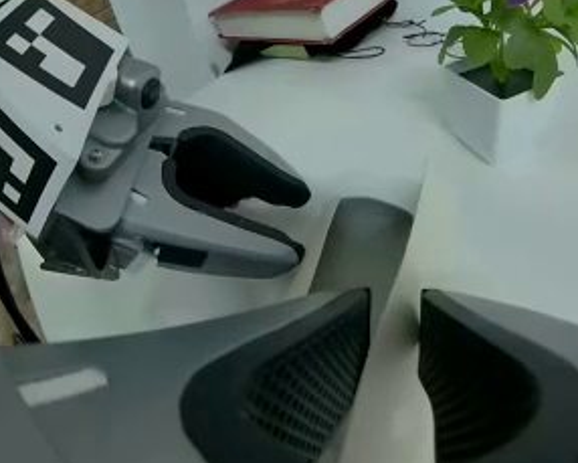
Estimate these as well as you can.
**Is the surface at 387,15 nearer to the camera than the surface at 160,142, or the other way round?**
the surface at 160,142

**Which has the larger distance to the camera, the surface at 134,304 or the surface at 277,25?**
the surface at 277,25

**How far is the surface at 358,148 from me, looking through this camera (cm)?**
25.4 cm

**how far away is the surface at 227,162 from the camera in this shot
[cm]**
20.9 cm

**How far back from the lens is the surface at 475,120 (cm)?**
16.7 cm

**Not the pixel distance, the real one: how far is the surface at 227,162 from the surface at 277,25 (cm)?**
27.9 cm

